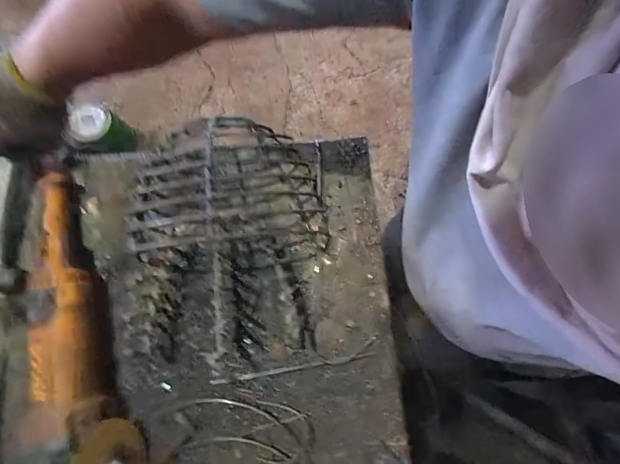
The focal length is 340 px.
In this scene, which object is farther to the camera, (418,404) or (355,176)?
(418,404)

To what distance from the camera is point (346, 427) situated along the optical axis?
401 millimetres

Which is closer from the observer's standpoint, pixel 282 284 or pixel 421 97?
pixel 421 97

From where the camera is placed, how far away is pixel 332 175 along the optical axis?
0.463 metres

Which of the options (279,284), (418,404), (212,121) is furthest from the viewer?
(418,404)

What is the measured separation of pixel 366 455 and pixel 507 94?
401 mm

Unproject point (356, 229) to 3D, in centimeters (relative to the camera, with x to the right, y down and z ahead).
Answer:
(6.3, -0.3, 45.2)

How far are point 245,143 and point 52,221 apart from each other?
0.252 m

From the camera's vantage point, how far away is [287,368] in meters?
0.414

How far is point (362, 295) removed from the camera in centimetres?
43.1

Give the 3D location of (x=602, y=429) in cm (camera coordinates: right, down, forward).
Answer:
(74.3, 50.4, 85.6)

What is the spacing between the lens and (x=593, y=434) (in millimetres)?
862

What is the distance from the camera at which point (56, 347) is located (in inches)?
14.34

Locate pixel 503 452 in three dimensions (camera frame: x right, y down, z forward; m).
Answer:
(0.697, 0.796, 1.209)

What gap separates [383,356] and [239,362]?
0.178 m

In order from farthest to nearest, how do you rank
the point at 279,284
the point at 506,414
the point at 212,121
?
the point at 506,414
the point at 279,284
the point at 212,121

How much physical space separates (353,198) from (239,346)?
0.244 meters

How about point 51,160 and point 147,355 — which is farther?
point 51,160

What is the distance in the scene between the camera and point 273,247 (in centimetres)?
44.3

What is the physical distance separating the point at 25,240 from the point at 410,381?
1.317m

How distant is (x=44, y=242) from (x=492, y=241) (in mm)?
473

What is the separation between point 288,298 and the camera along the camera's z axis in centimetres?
43.3

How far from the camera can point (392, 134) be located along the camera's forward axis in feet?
4.846
